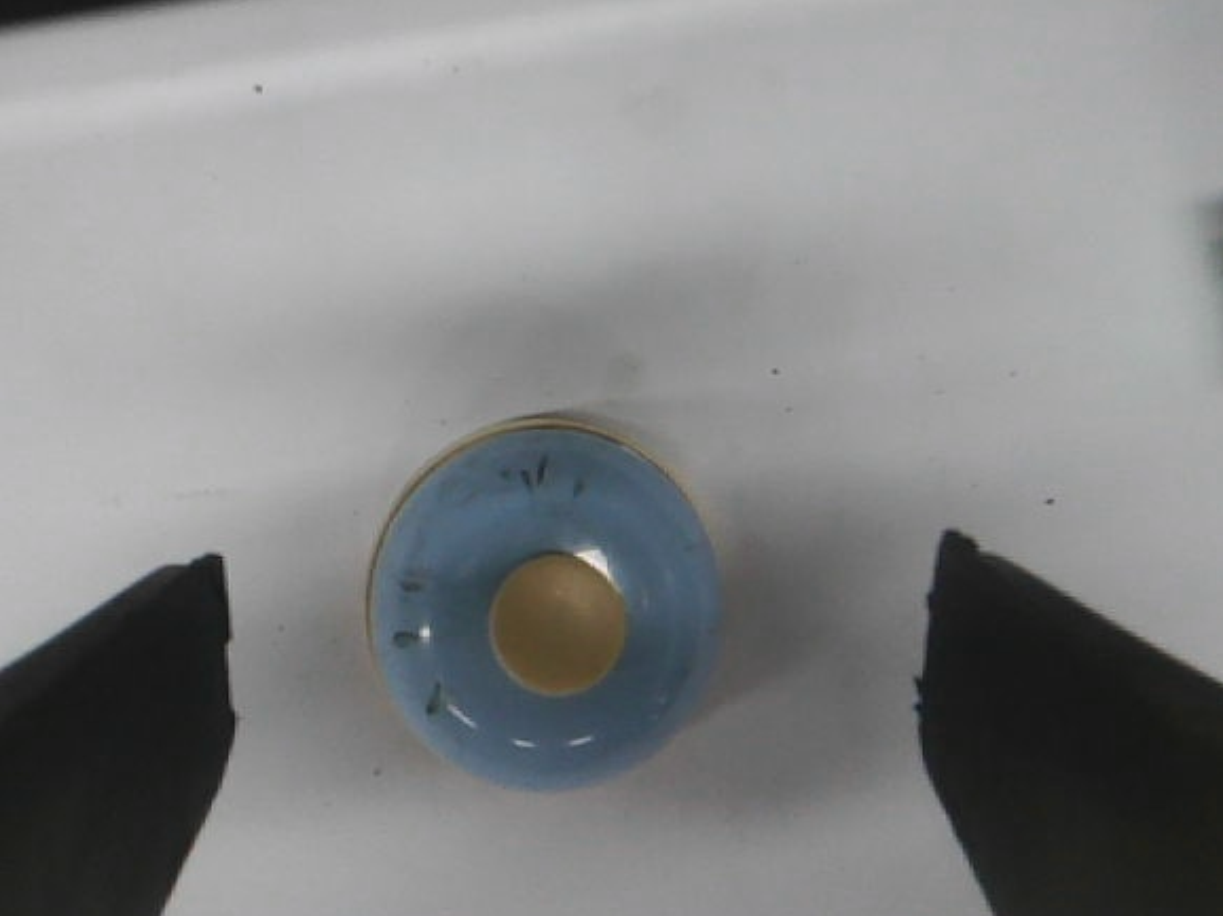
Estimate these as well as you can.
(1) What's the camera's distance to the bell at pixel (544, 601) in cm? No need to be exact.
Solution: 16cm
(2) The bell at pixel (544, 601) less wide than 3cm?
Solution: No
